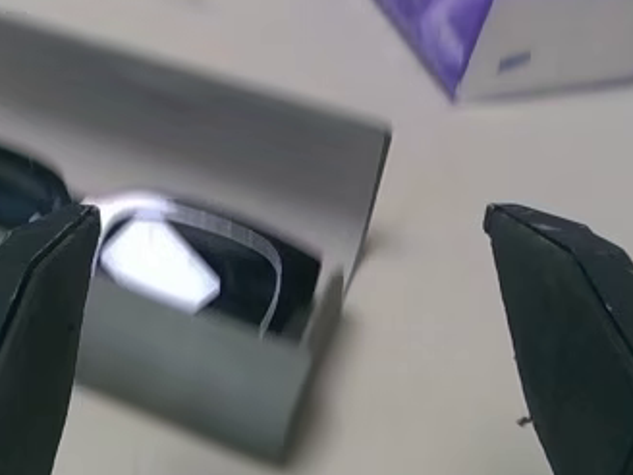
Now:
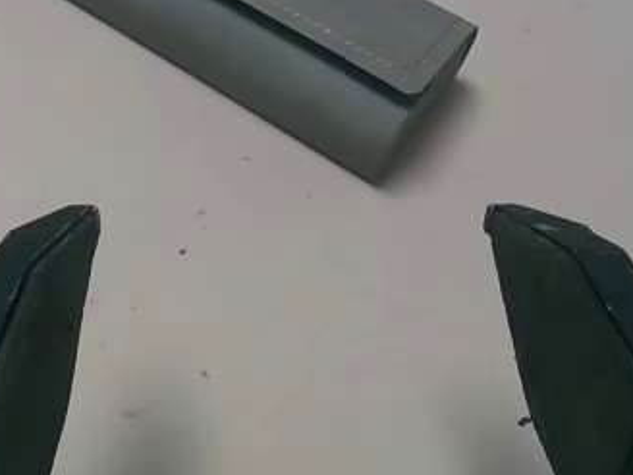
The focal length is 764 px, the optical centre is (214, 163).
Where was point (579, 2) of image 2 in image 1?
[450, 170]
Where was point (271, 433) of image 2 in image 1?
out of view
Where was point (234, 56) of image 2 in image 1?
[101, 358]
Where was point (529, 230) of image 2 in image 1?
on the gripper
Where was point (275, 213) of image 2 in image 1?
out of view
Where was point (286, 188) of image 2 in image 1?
out of view
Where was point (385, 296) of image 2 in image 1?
out of view
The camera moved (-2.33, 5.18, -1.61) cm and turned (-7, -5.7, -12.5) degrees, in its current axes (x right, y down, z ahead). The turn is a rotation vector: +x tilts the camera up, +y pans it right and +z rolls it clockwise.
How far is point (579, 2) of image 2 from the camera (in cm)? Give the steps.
Match in image 1: (450, 170)
Lens distortion: small
Corrected for the turn = (450, 170) rotated by (7, 5.7, 12.5) degrees = (539, 137)
Parallax in y = 137 - 2 = 135 px
Pixels from centre = 137 - 163 = -26 px
Depth = (focal length · move down - pixels from centre · move ahead) / parallax = (764 · 5.18 - (-26) · (-1.61)) / 135 = (3957.52 - 41.86) / 135 = 3915.66 / 135 = 29.0 cm
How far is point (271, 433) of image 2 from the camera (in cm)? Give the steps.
Match in image 1: out of view, so can't triangulate
Depth by eye ≈ 16.1 cm
